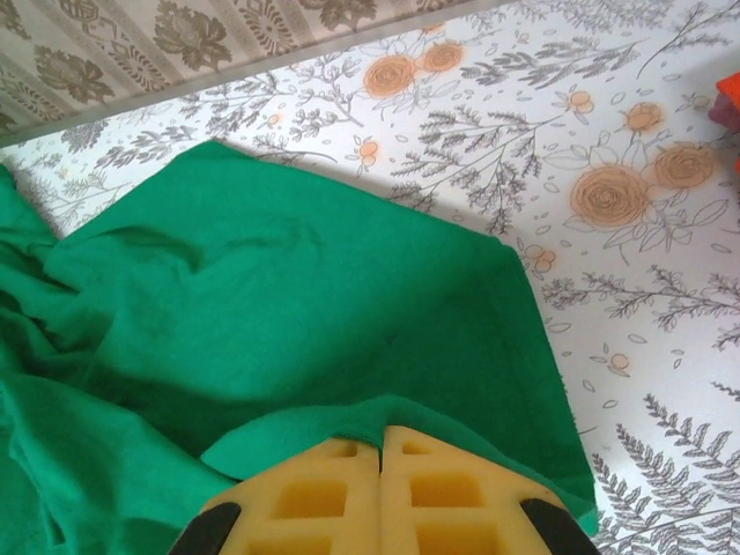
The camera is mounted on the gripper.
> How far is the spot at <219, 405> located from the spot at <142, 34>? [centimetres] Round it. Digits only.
33
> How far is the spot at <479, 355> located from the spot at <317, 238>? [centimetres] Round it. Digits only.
13
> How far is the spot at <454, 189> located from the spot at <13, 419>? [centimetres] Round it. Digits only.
28
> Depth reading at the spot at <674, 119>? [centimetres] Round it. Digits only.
26
